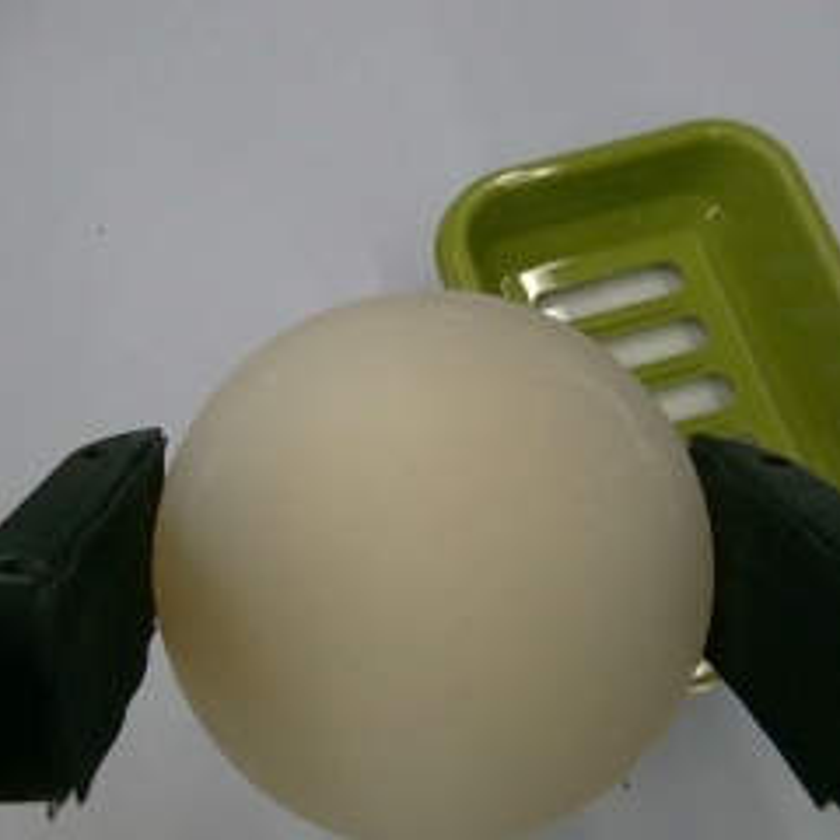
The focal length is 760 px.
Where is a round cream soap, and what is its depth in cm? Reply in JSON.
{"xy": [435, 540], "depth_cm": 7.8}
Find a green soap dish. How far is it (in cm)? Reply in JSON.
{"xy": [652, 236], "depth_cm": 21.1}
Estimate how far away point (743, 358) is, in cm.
20.1
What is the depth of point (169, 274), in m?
0.230
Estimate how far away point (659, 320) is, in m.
0.206
